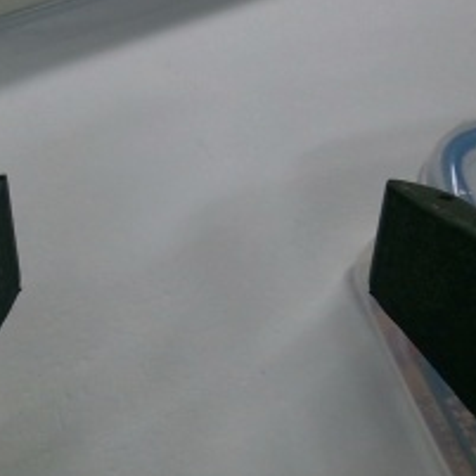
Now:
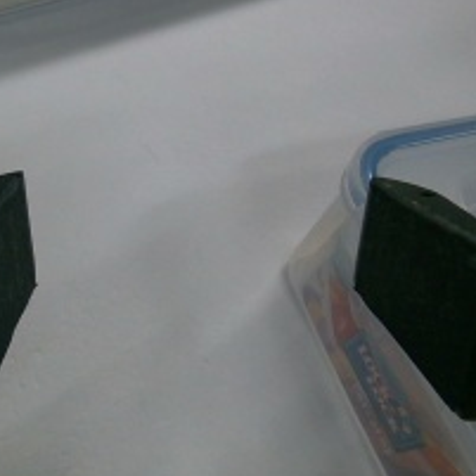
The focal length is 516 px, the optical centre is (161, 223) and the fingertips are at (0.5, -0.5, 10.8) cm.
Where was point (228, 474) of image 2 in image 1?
out of view
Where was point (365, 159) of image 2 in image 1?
[448, 152]
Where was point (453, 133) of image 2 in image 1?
out of view
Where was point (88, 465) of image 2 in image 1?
out of view
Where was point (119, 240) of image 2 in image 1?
[167, 240]
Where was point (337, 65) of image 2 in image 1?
[411, 46]
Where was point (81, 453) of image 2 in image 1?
[129, 469]
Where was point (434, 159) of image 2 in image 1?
out of view
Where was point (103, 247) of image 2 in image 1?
[150, 248]
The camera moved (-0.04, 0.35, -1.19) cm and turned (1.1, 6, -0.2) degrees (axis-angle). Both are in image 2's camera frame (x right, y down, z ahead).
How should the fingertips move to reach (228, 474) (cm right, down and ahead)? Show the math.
In image 1: out of view, so can't triangulate
Estimated depth ≈ 15.9 cm
Right of the camera = (x - centre x) · depth / focal length = (228 - 161) · 15.9 / 516 = 2.1 cm
Down from the camera = (y - centre y) · depth / focal length = (474 - 223) · 15.9 / 516 = 7.7 cm
Offset = (right, down, depth) - fingertips = (2.1, 7.7, 15.9) - (0.5, -0.5, 10.8) = (1.6, 8.2, 5.1) cm
If I closed now, would that point be between the fingertips? no
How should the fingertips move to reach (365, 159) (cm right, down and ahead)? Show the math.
In image 1: (448, 152)
Lens distortion: small
Corrected for the turn = (448, 152) rotated by (-1.1, -6, 0.2) degrees = (381, 166)
Parallax in x = 381 - 365 = 16 px
Pixels from centre = 381 - 161 = 220 px
Depth = (focal length · move right - pixels from centre · move ahead) / parallax = (516 · (-0.04) - 220 · (-1.19)) / 16 = (-20.64 - (-261.8)) / 16 = 241.16 / 16 = 15.1 cm
Right of the camera = (x - centre x) · depth / focal length = (365 - 161) · 15.1 / 516 = 6.0 cm
Down from the camera = (y - centre y) · depth / focal length = (159 - 223) · 15.1 / 516 = -1.9 cm
Offset = (right, down, depth) - fingertips = (6.0, -1.9, 15.1) - (0.5, -0.5, 10.8) = (5.5, -1.4, 4.3) cm
If I closed now, would that point be between the fingertips? no
